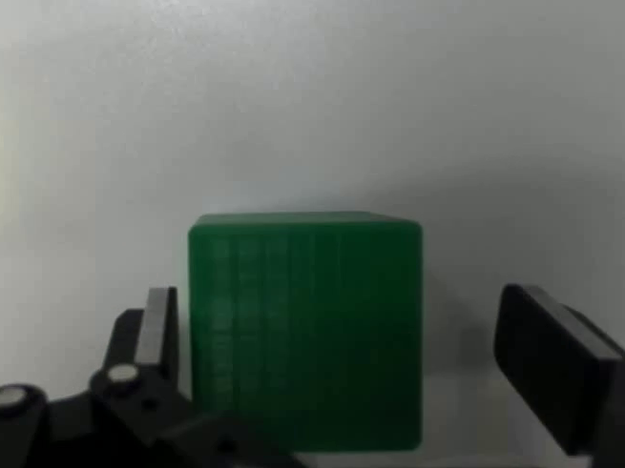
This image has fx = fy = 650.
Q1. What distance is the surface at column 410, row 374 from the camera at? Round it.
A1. Close to 14 cm.

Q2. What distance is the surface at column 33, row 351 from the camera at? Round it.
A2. Close to 18 cm.

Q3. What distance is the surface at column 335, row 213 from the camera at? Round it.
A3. Close to 18 cm.

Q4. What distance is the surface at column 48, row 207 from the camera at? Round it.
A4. Close to 18 cm.

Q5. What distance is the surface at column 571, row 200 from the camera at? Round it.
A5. Close to 20 cm.

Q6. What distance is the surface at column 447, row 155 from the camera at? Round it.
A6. Close to 19 cm.

